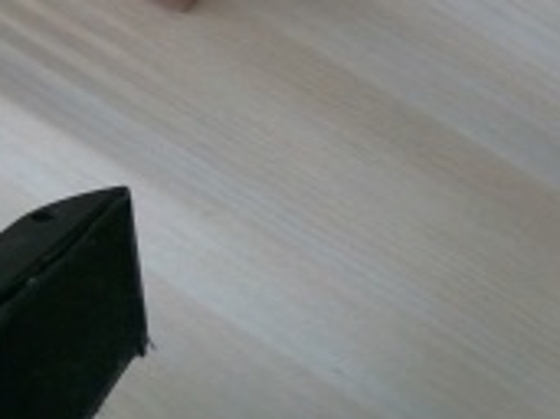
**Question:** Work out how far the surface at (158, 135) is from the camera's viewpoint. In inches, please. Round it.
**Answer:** about 9 in

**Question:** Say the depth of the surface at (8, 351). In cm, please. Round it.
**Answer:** about 7 cm

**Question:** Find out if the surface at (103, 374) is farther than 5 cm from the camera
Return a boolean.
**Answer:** true

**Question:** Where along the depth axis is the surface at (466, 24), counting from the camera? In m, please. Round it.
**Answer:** about 0.20 m

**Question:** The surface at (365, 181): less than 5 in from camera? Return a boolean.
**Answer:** false

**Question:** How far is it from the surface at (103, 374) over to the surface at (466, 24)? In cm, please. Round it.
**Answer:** about 15 cm

